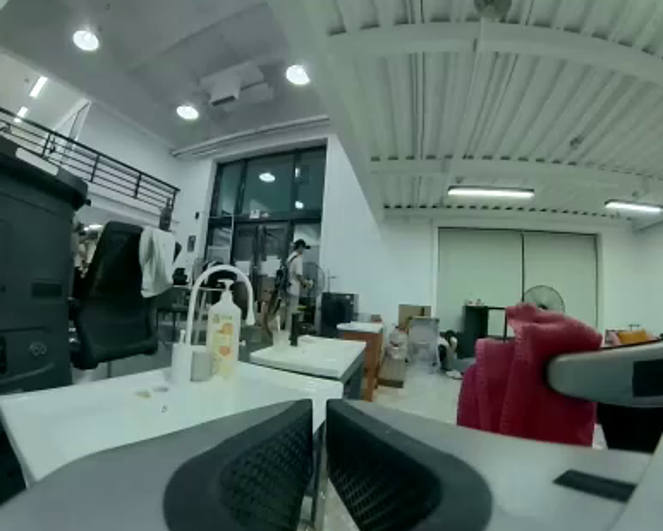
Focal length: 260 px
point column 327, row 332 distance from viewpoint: 15.6 feet
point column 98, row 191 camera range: 14.0 feet
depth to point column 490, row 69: 5.7 feet
